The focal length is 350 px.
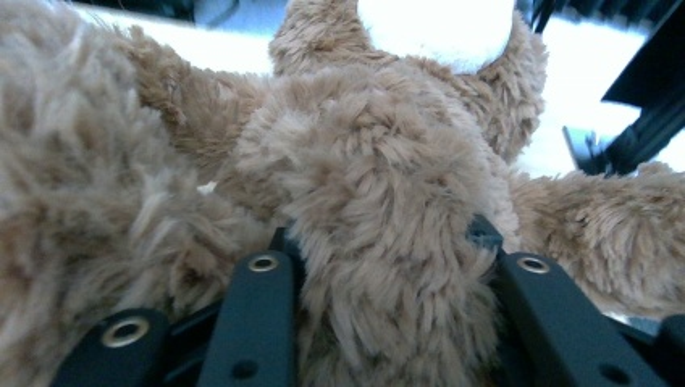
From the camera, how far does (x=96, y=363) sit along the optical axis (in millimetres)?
52

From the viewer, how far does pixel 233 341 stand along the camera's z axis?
2.12 inches

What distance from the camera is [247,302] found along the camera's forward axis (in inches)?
2.43

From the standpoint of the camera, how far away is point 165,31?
33.3cm

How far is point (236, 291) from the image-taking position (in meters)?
0.06

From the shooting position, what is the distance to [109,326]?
0.06m

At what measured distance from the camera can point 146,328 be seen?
0.195 ft

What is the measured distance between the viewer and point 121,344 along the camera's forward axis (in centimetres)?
5.6
